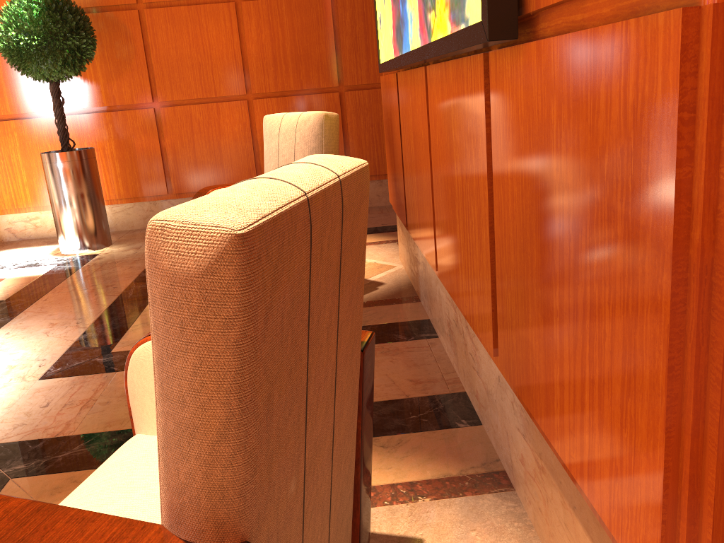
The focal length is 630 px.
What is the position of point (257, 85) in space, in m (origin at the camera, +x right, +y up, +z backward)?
(-0.90, 1.39, -5.40)

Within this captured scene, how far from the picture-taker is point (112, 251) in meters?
4.86

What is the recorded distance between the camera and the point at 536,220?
3.85 ft

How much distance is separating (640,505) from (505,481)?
0.89 meters

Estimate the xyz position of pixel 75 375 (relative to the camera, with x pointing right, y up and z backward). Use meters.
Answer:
(-1.21, -0.54, -2.63)

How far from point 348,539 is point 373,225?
375 centimetres

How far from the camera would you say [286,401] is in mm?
803

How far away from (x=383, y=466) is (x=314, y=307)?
111 cm

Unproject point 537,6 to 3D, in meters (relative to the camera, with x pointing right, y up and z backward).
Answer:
(0.30, 0.41, -1.06)

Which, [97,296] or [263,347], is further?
[97,296]

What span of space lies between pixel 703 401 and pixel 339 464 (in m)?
0.63

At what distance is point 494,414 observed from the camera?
5.96 feet

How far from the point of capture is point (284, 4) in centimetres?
526

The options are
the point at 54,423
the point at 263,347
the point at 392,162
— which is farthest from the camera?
the point at 392,162

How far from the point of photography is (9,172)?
17.8 ft

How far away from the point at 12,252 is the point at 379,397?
4141mm

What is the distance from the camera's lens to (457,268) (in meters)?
1.97

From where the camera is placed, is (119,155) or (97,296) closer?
(97,296)

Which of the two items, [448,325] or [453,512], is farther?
[448,325]

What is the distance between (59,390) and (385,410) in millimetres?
1341

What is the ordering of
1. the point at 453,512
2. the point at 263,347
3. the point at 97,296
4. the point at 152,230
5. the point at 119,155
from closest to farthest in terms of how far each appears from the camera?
the point at 152,230, the point at 263,347, the point at 453,512, the point at 97,296, the point at 119,155

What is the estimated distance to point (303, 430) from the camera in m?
0.89

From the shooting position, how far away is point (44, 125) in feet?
17.6
